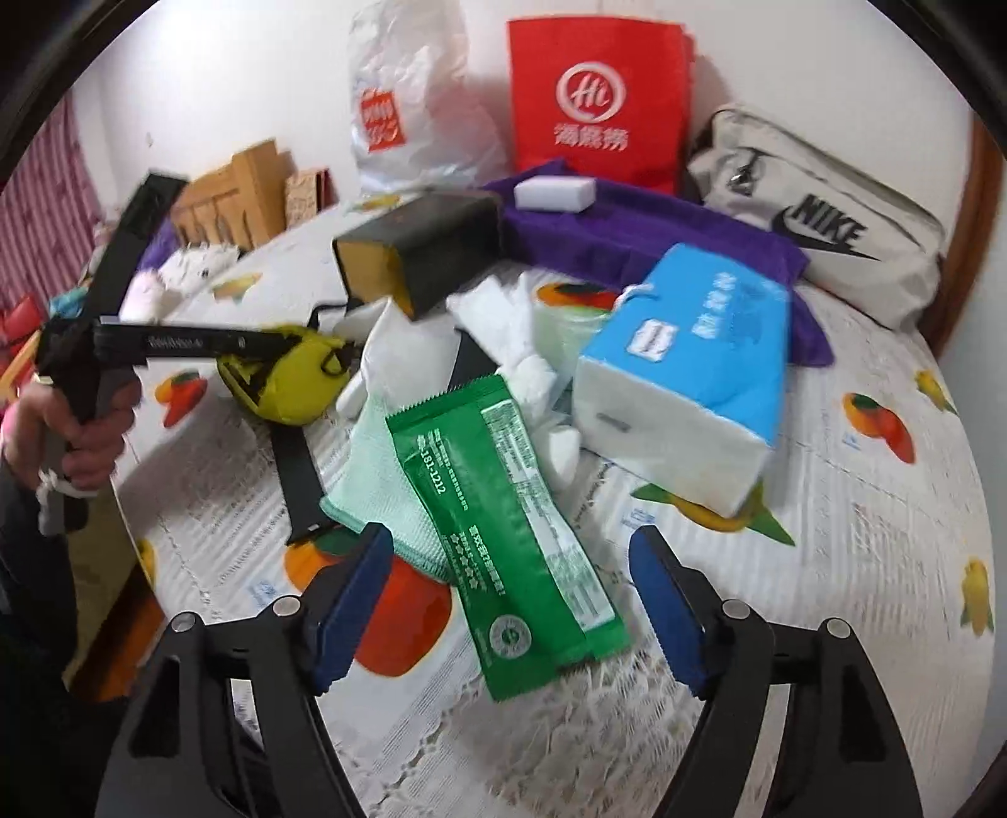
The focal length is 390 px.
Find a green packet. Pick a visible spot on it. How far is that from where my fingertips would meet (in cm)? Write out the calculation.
Where the fingertips would meet: pixel (515, 534), depth ≈ 12.9 cm
Green packet: pixel (540, 611), depth ≈ 12.4 cm
Forward = object depth - fingertip depth = 12.4 - 12.9 = -0.5 cm
Right of the fingertips ≈ 0.9 cm
Down from the fingertips ≈ 2.7 cm
Straight-line distance = √(forward² + right² + down²) = √((-0.5)² + 0.9² + 2.7²) = 2.9 cm
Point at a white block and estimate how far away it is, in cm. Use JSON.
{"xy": [561, 194], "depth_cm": 36.5}
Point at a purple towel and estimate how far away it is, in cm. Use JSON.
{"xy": [610, 245], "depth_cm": 26.4}
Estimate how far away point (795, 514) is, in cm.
15.5
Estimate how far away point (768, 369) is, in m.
0.14
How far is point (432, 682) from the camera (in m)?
0.12
